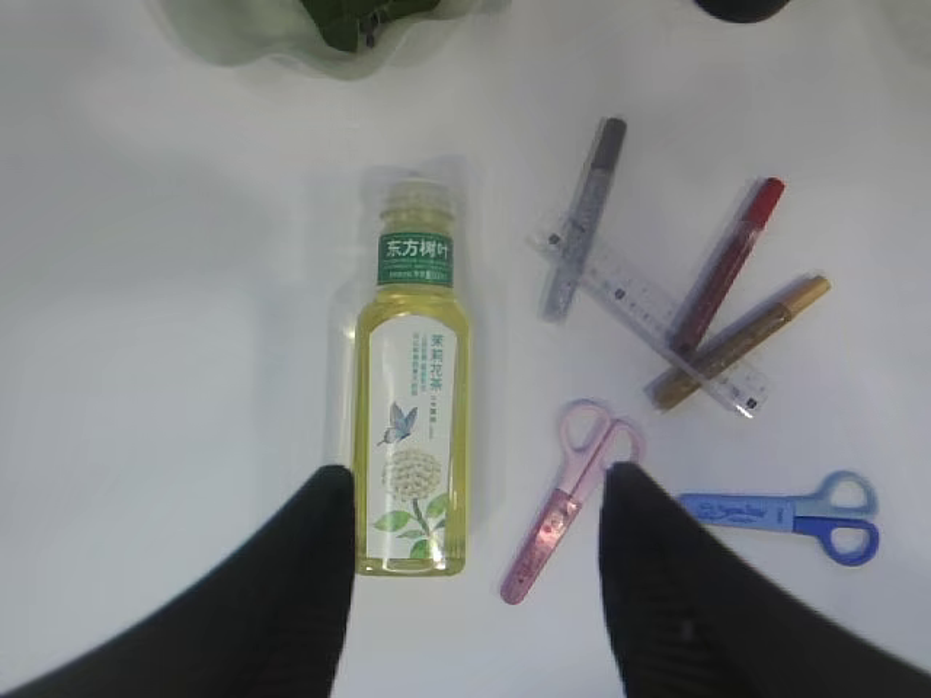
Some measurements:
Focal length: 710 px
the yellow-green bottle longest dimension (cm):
20.2
